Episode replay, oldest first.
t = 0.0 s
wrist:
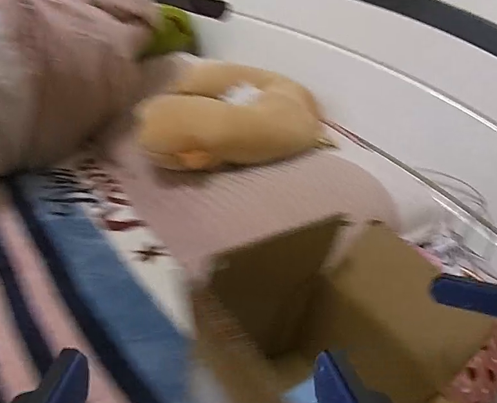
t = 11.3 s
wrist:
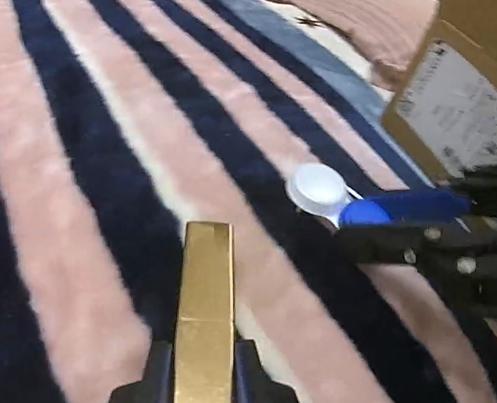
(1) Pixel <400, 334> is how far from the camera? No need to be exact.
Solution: 16 cm
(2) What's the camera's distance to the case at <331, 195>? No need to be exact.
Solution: 19 cm
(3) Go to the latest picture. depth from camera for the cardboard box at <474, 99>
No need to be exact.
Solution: 24 cm
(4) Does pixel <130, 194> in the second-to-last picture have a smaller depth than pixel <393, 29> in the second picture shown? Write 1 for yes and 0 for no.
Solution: 0
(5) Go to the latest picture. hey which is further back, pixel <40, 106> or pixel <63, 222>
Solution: Pixel <40, 106>
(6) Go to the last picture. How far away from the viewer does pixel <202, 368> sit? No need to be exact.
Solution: 10 cm
